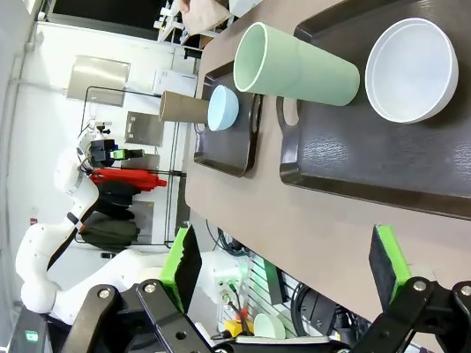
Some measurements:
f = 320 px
the mint green tumbler at (x=277, y=63) grip opening ... 72 mm.
nearer to lens (the mint green tumbler at (x=277, y=63) / the tan tumbler at (x=179, y=108)) ... The mint green tumbler.
the light blue bowl at (x=224, y=101) vs the white bowl at (x=412, y=65) nearer ... The white bowl.
